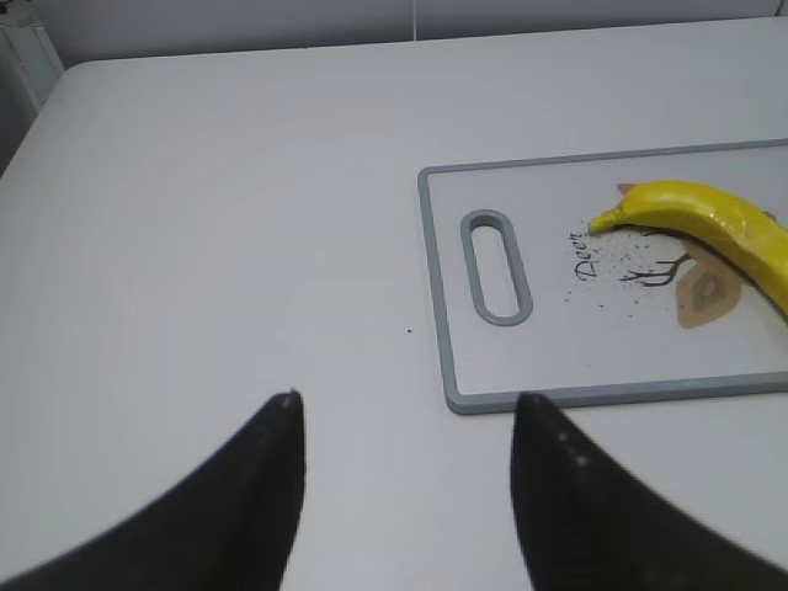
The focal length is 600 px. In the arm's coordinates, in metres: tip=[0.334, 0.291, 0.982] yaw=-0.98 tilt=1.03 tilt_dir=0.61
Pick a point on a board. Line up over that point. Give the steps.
Board: at (443, 297)
Spot straight below the gripper: below the image
Offset right in the image: about 0.021 m
Offset up in the image: about 0.202 m
Image right, in the arm's axes = (cos(yaw), sin(yaw)) = (cos(-0.98), sin(-0.98)) = (0.557, -0.830)
Image up, in the arm's axes = (-sin(yaw), cos(yaw)) = (0.830, 0.557)
Move = offset right * image right + offset up * image up = 0.021 * (0.557, -0.830) + 0.202 * (0.830, 0.557) = (0.179, 0.095) m
Target = tip + move = (0.334, 0.291) + (0.179, 0.095) = (0.513, 0.386) m
Length of the move = sqrt(0.179^2 + 0.095^2) = 0.203 m
Lined up to begin with (within 0.02 m)? 0.203 >= 0.02, so no
